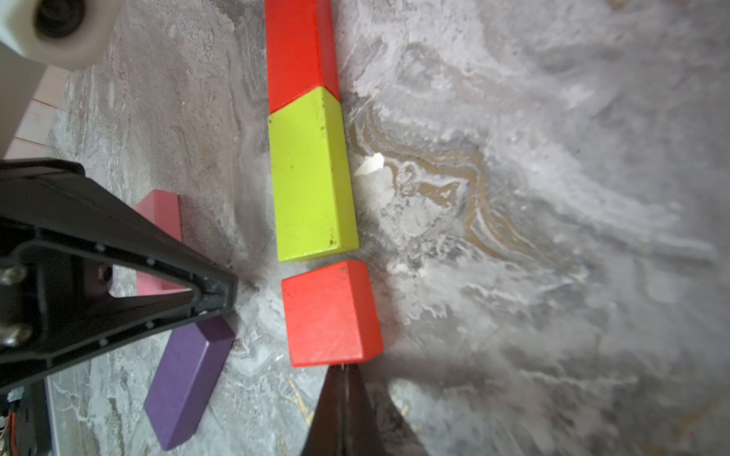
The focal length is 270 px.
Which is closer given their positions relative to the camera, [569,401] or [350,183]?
[569,401]

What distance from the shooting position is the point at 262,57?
0.469 ft

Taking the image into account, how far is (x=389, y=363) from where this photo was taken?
9.3 centimetres

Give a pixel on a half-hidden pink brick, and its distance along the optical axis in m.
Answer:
(160, 214), 0.151 m

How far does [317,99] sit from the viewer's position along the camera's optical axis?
3.96 inches

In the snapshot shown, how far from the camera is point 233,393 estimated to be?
12.5 cm

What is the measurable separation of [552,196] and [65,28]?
152 mm

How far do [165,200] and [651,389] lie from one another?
0.216m

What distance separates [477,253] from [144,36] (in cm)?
31.7

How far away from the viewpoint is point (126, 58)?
23.7 centimetres

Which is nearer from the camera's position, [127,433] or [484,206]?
[484,206]

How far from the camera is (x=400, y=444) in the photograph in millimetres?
63

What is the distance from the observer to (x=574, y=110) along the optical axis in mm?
78

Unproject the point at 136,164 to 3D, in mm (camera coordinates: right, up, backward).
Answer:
(-184, 48, -201)

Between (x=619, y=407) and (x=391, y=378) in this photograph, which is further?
(x=391, y=378)

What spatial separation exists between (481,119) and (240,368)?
14.1 cm

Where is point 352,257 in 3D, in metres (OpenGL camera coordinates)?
(-0.005, -0.011, -0.104)

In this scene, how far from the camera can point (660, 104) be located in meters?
0.071
